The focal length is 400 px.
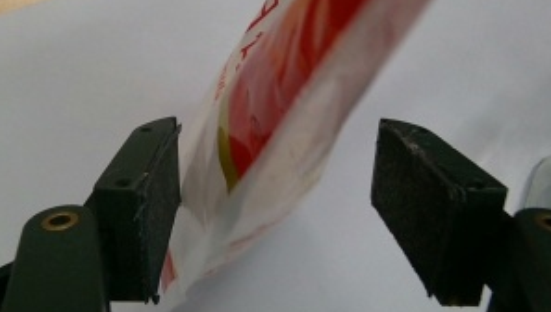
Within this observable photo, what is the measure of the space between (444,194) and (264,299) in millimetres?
140

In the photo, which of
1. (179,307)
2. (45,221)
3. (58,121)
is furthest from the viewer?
(58,121)

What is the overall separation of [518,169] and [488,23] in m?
0.145

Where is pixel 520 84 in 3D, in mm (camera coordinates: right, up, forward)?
(196, 58, 341)

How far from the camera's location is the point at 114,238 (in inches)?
2.87

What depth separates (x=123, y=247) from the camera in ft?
0.241

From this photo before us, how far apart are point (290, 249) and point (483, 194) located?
0.148 meters

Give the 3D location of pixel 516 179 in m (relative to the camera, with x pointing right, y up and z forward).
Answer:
(0.164, -0.016, 0.291)

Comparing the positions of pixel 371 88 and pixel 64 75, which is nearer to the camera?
pixel 64 75

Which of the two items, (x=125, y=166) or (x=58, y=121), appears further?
(x=58, y=121)

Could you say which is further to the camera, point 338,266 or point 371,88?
point 371,88

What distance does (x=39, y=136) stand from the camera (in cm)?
19.7

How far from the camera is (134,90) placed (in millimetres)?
227

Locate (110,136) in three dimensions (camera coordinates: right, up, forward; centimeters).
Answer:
(-8.9, 1.0, 20.9)

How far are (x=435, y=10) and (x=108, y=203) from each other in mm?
352

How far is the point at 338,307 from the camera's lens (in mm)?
209

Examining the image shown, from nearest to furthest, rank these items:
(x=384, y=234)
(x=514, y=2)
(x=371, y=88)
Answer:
(x=384, y=234) < (x=371, y=88) < (x=514, y=2)

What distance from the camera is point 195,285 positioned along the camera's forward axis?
0.625 ft

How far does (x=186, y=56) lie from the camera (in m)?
0.250

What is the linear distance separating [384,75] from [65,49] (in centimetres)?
21.5

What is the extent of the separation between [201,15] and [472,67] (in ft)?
0.711

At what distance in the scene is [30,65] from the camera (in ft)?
0.702

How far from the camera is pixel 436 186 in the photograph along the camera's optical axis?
81mm
